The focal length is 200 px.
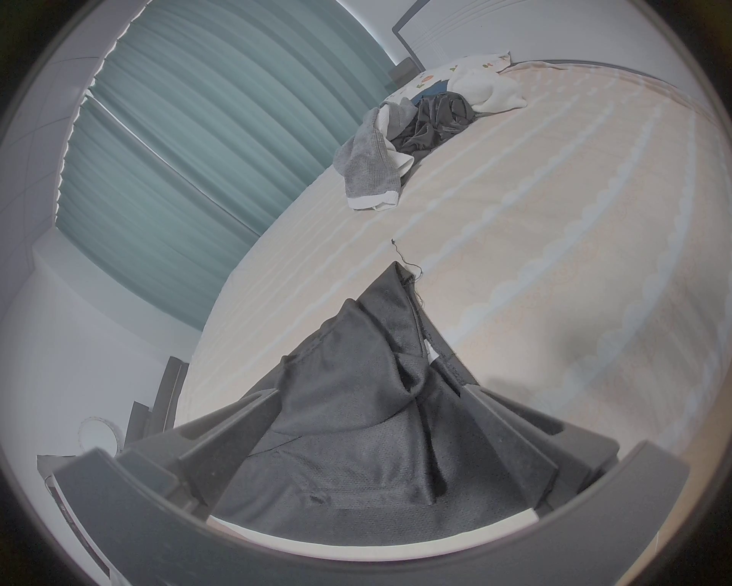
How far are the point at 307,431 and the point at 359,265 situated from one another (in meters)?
0.210

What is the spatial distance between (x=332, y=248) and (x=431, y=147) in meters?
0.287

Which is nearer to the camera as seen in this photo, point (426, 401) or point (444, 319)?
point (426, 401)

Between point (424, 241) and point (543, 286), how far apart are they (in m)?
0.131

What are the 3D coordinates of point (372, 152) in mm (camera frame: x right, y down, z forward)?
(11, -233, 286)

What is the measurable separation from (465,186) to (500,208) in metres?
0.070

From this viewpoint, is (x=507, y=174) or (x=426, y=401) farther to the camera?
(x=507, y=174)

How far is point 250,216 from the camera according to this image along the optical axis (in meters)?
1.443

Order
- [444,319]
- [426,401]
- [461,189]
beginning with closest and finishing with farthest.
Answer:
[426,401]
[444,319]
[461,189]

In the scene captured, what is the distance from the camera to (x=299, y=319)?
298 mm

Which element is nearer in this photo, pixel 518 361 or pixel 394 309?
pixel 518 361

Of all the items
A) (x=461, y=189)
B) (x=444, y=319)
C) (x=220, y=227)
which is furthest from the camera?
(x=220, y=227)

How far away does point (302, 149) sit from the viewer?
4.041 ft

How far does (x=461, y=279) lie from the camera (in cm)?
16.2

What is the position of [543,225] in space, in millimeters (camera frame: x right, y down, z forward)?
(154, -59, 130)

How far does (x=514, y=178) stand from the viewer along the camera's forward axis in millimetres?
174

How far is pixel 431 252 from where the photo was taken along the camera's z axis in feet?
0.657

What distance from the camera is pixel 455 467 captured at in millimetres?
87

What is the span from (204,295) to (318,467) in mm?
2396

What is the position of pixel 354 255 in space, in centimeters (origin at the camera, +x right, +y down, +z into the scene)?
(-1.7, -5.7, 29.4)

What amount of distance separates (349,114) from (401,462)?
1.773m

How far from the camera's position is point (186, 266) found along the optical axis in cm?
153.8

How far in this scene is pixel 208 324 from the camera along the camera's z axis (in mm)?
1004
